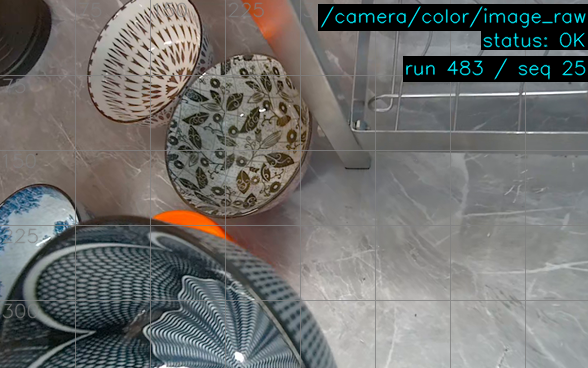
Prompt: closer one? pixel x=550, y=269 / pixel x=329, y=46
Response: Pixel x=550, y=269

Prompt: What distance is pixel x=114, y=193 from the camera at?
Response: ~37.5 centimetres

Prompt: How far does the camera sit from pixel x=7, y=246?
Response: ~35.0 centimetres

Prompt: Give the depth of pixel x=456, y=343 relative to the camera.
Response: ~22.3 centimetres

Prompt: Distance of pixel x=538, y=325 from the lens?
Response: ~20.7 centimetres

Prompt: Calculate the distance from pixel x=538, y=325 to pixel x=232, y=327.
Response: ~19.8 centimetres

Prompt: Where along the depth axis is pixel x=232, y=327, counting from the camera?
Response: ~13.4 centimetres

